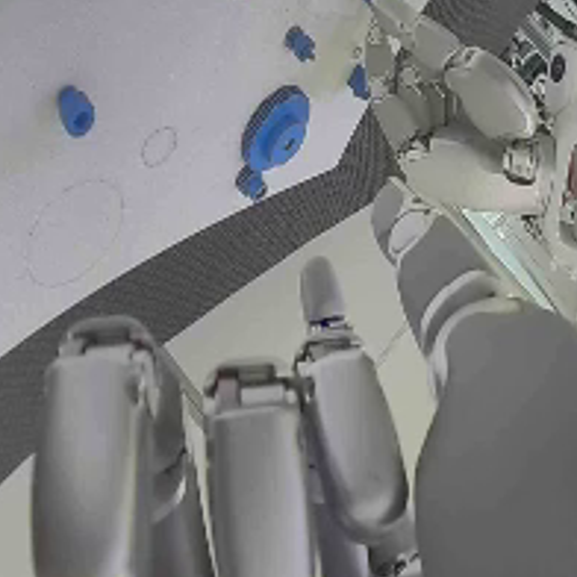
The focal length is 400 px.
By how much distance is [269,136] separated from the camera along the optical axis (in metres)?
0.293

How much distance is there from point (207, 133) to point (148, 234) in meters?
0.071

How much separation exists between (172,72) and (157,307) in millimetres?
202

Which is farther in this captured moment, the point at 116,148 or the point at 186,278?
the point at 186,278

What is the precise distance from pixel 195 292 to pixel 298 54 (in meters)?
0.228

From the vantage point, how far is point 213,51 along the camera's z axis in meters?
0.219

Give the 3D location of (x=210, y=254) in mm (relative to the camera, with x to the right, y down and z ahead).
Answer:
(-76, -26, 391)

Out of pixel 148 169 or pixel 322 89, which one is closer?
pixel 148 169

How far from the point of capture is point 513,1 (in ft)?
1.486

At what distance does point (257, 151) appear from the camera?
0.974 ft

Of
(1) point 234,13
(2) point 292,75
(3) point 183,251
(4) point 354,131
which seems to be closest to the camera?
(1) point 234,13

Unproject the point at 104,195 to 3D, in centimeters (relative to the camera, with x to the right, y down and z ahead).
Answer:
(-11.0, -4.4, 23.1)

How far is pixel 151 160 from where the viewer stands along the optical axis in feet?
0.801

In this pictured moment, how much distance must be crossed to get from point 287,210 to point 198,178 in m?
0.177

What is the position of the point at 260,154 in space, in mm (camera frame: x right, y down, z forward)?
(-23, -80, 301)

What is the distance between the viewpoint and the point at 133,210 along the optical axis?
0.857 feet

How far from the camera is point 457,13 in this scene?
0.384 meters

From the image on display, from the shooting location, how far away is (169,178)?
26.8 cm

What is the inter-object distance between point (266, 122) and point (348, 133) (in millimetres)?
170

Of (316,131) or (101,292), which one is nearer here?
(101,292)

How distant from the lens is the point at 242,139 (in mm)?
299

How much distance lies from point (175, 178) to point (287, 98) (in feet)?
0.297

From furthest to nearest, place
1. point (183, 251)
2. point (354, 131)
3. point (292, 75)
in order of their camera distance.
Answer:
point (354, 131)
point (183, 251)
point (292, 75)
